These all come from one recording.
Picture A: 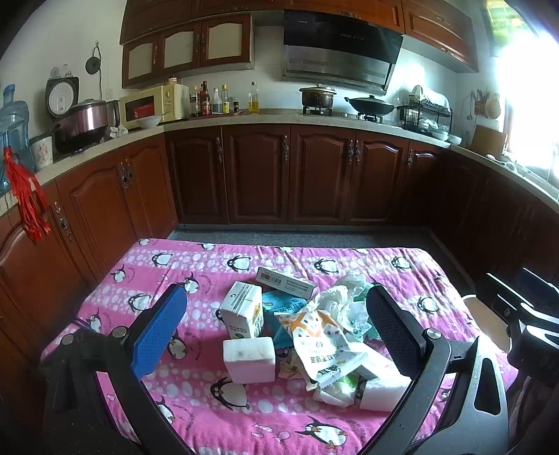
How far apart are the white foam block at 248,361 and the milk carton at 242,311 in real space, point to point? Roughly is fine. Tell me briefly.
Around 0.06 m, point to point.

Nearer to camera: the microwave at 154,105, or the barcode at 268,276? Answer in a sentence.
That's the barcode.

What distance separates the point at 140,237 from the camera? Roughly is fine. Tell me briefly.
0.98 m or so.

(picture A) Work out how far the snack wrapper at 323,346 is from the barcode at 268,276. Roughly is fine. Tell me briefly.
About 0.16 m apart.

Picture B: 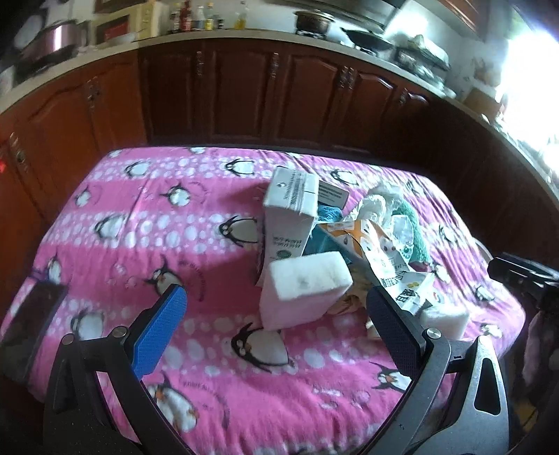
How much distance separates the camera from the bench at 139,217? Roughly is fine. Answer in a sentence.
The depth is 0.25 m.

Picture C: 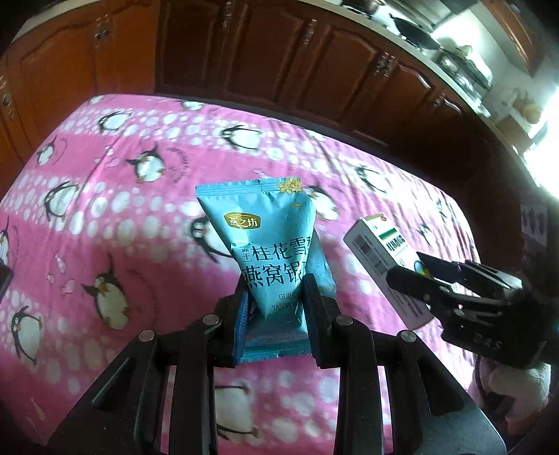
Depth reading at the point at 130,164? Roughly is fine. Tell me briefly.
Estimated at 0.18 m.

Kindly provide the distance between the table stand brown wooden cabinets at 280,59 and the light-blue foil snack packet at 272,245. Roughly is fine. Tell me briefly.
Best guess: 1.10 m.

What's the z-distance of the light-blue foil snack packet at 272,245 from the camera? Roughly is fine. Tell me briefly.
Around 0.12 m.

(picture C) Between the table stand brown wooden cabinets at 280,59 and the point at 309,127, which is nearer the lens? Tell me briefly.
Closer: the table stand brown wooden cabinets at 280,59

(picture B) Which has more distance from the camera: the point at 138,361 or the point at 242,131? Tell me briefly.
The point at 242,131, by depth.

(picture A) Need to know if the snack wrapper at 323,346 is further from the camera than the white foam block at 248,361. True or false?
True

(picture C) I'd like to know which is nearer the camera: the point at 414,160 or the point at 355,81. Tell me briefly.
The point at 355,81, I think.

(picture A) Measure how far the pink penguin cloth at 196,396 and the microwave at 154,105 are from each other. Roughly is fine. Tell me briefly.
About 1.59 m, straight-line.

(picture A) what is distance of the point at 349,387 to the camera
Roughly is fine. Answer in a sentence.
The point at 349,387 sits about 0.21 m away.

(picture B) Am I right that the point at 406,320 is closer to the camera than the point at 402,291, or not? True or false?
True

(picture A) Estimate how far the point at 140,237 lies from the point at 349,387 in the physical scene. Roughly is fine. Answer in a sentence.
My estimate is 1.13 m.

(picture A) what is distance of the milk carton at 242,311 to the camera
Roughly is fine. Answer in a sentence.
It's roughly 0.22 m from the lens.

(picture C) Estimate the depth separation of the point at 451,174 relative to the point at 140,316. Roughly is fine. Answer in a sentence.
I'd say 0.97 m.

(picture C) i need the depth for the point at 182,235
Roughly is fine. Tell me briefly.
0.17 m or so.

